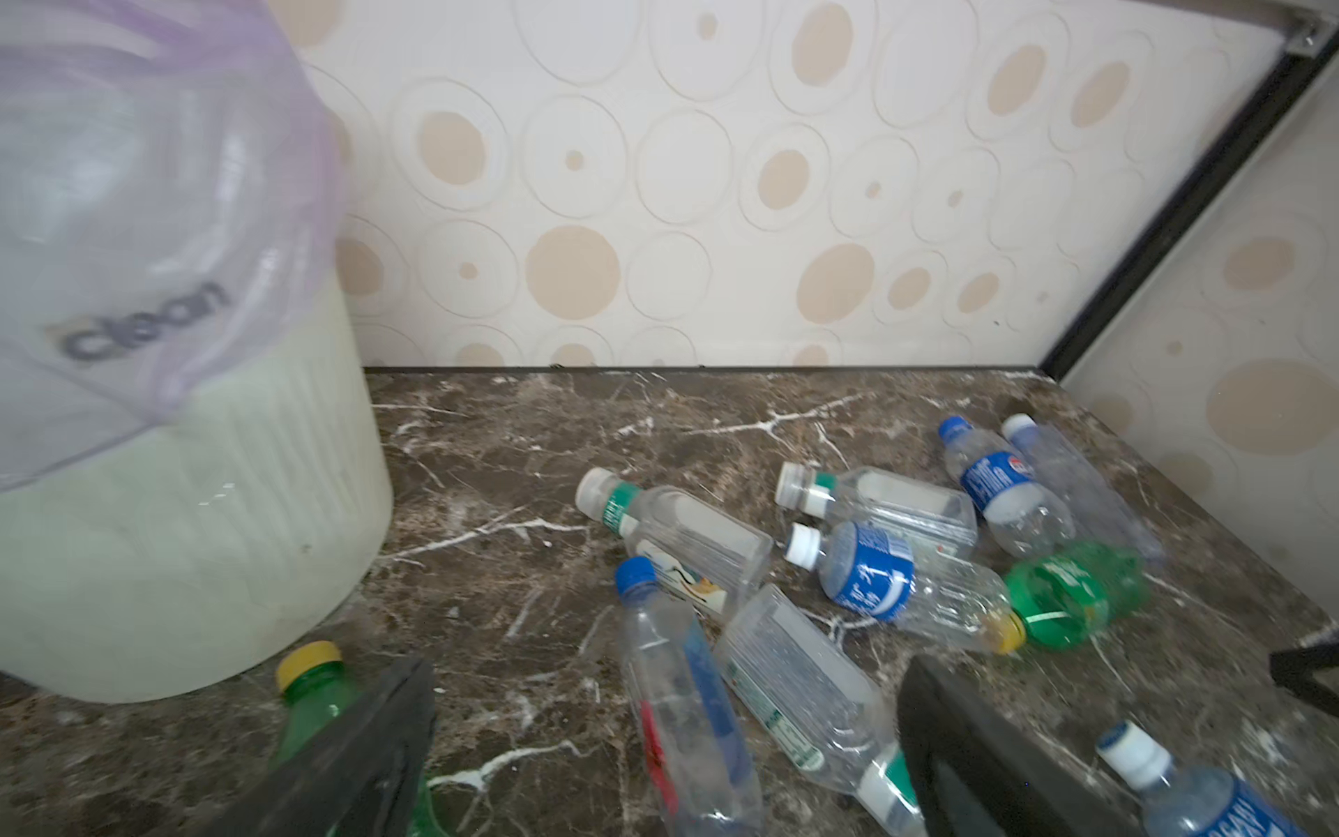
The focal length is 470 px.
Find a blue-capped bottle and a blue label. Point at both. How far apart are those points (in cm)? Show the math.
Blue-capped bottle: at (699, 765), depth ≈ 25.1 cm
Blue label: at (876, 591), depth ≈ 35.1 cm
Difference in the image plane ≈ 15.0 cm
Depth difference = 35.1 − 25.1 = 10.0 cm
Straight-line distance = √(difference in the image plane² + depth difference²) = √(15.0² + 10.0²) = 18.0 cm
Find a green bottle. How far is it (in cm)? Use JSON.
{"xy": [1081, 588], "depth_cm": 36.3}
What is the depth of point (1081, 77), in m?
0.493
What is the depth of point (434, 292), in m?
0.510
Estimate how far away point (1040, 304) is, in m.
0.690
